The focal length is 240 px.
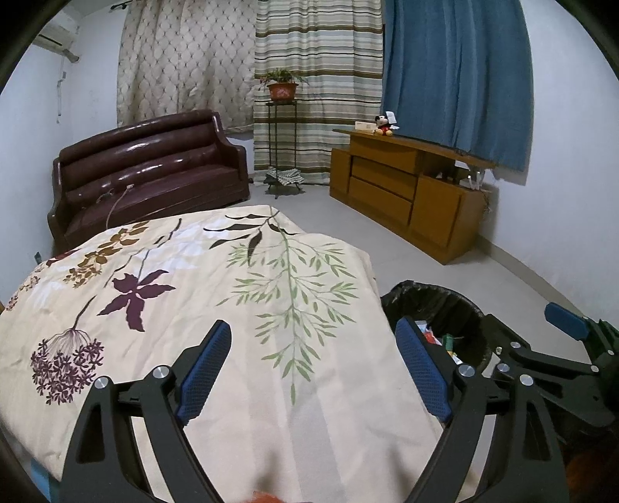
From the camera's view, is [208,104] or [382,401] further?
[208,104]

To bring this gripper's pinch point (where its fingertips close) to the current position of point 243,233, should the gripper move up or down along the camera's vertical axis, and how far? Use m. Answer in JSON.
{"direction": "up", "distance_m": 0.088}

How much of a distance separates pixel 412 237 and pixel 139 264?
5.214ft

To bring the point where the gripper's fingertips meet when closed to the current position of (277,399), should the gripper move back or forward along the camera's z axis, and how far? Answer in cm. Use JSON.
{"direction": "forward", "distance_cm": 4.8}

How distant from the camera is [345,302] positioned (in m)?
0.276

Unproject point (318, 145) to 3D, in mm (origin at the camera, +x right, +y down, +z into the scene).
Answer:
(56, -1227, 2330)

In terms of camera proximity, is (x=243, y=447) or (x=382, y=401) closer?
(x=243, y=447)

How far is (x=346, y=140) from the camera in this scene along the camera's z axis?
225.3cm

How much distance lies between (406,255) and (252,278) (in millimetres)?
1349

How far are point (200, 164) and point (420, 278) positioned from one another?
2.187 metres

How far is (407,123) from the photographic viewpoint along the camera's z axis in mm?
1757

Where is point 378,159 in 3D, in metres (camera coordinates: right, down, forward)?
(0.472, -0.730, 1.562)

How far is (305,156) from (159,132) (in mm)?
1579

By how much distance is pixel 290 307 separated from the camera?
0.893 ft

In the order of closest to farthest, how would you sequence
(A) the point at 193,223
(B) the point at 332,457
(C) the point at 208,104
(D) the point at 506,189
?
1. (B) the point at 332,457
2. (A) the point at 193,223
3. (D) the point at 506,189
4. (C) the point at 208,104

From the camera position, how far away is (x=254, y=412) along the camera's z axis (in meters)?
0.166

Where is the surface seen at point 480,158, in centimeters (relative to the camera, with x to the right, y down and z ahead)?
(121.1, -74.2, 129.0)

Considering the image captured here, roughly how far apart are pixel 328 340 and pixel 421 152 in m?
1.430

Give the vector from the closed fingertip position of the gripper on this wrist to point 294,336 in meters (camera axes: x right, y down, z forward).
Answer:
(-0.019, 0.044, 0.107)

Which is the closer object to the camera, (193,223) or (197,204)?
(193,223)

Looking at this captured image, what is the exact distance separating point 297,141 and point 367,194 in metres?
1.042

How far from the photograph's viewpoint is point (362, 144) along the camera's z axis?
5.425 feet

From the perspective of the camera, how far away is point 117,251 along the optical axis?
0.365 metres

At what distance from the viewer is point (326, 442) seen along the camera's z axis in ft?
0.481

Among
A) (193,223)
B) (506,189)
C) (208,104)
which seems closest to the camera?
(193,223)

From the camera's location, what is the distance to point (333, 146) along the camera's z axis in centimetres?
231.9

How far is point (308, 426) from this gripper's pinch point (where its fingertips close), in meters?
0.103
